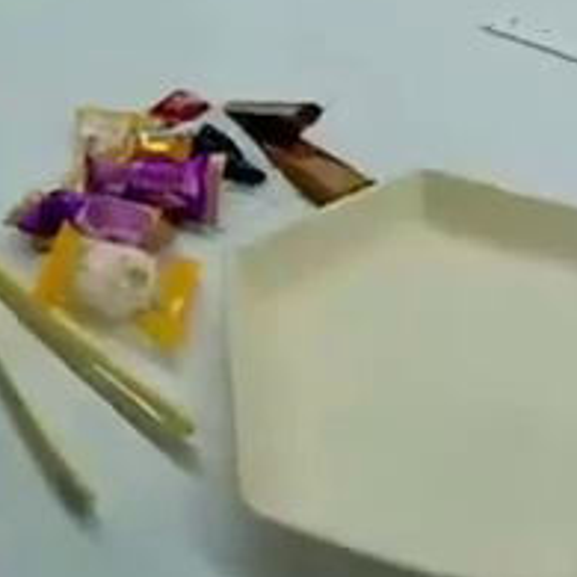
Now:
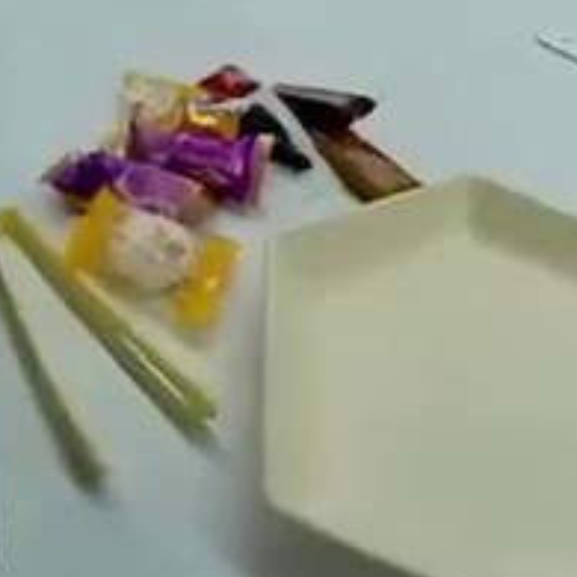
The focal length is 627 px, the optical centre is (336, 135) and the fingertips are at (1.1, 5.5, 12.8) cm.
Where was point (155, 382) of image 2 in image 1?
[132, 406]
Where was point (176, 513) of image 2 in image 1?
[161, 528]
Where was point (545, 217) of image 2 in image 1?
[498, 200]
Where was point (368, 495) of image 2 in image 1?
[345, 493]
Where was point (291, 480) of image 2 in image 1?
[267, 485]
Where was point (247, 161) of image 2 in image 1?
[201, 181]
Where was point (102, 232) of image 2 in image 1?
[67, 266]
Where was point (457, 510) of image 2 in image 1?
[436, 497]
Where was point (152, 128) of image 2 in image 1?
[107, 160]
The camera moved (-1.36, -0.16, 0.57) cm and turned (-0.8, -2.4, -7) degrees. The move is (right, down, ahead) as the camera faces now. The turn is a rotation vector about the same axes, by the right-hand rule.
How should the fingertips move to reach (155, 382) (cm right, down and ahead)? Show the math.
Match in image 1: (132, 406)
Lens distortion: too large to triangulate
Estimated depth ≈ 21.4 cm
Right of the camera ≈ -6.7 cm
Down from the camera ≈ 9.2 cm
From the fingertips = (right, down, depth) - fingertips = (-6.7, 9.2, 21.4) - (1.1, 5.5, 12.8) = (-7.8, 3.7, 8.6) cm
Would closing now pinch that exact spot? no
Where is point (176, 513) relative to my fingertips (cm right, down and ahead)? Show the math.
Match in image 1: (161, 528)
Lens distortion: too large to triangulate
Estimated depth ≈ 17.2 cm
Right of the camera ≈ -5.2 cm
Down from the camera ≈ 12.3 cm
From the fingertips = (right, down, depth) - fingertips = (-5.2, 12.3, 17.2) - (1.1, 5.5, 12.8) = (-6.3, 6.8, 4.4) cm
Would closing now pinch that exact spot? no
